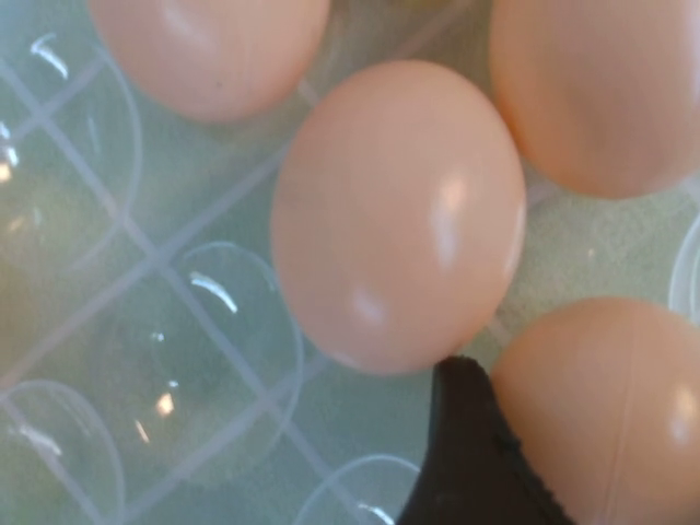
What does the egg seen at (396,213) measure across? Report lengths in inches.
That'd be about 1.7 inches.
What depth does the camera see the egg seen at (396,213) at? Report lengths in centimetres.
I'd estimate 10.5 centimetres.
